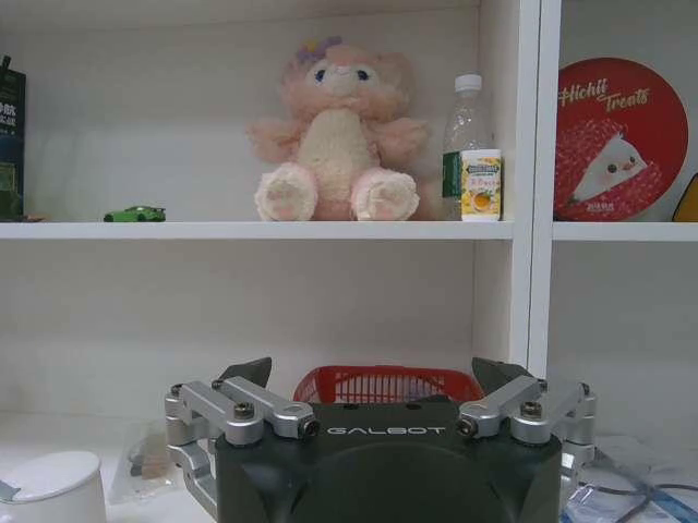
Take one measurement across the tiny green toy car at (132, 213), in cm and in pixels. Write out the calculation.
True size: about 7.6 cm
Opposite edges: (108, 213), (165, 213)
Size in pixels = 165 - 108 = 57 px
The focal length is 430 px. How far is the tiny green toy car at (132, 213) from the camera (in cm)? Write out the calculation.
Depth = focal length * true size / size in pixels = 430 * 7.6 / 57 = 57.3 cm
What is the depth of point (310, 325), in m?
0.714
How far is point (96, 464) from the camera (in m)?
0.442
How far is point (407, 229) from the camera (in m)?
0.442
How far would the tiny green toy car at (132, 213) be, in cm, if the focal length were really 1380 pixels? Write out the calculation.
Depth = focal length * true size / size in pixels = 1380 * 7.6 / 57 = 184.0 cm
